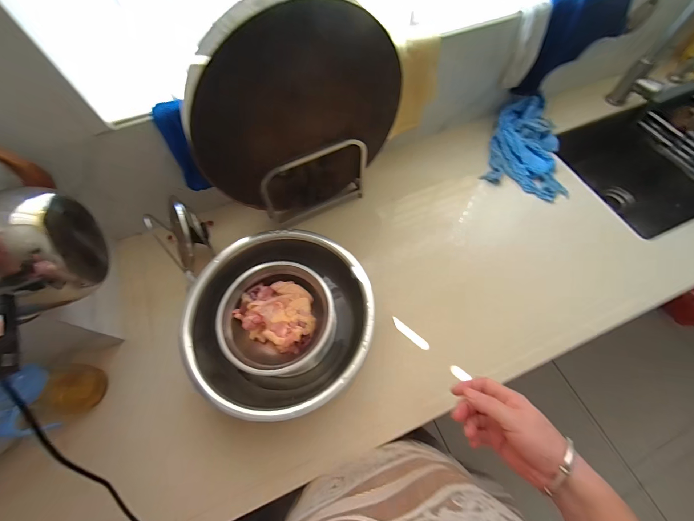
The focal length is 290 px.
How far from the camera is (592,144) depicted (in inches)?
39.65

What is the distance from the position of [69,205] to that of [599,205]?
985 millimetres

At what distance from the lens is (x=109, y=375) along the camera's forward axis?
0.53m

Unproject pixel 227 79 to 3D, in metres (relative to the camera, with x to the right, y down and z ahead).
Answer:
(-0.150, -0.226, 0.367)

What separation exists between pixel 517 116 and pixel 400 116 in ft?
1.13

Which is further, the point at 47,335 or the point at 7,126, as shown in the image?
the point at 47,335

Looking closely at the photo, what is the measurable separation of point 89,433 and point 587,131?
4.969 ft

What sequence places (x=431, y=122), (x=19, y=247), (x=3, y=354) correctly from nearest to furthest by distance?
1. (x=3, y=354)
2. (x=19, y=247)
3. (x=431, y=122)

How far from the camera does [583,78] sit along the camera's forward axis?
2.761 ft

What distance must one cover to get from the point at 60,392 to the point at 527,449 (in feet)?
2.22

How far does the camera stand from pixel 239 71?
365 mm

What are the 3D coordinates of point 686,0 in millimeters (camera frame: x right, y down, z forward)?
(746, -570, 643)

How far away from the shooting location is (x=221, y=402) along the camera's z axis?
44.2 centimetres

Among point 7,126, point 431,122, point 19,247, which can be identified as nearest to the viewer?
point 19,247

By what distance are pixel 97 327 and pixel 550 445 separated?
28.18 inches

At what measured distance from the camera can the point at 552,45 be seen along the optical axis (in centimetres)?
64.7

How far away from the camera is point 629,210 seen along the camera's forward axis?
1.05m

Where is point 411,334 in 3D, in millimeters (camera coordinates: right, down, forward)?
(122, 142, 559)

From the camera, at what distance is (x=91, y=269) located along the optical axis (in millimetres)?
404

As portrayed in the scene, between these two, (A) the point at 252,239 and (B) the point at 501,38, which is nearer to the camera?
(A) the point at 252,239

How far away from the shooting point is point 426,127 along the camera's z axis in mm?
791

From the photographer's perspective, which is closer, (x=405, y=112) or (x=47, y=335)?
(x=47, y=335)

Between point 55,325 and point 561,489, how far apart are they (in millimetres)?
756
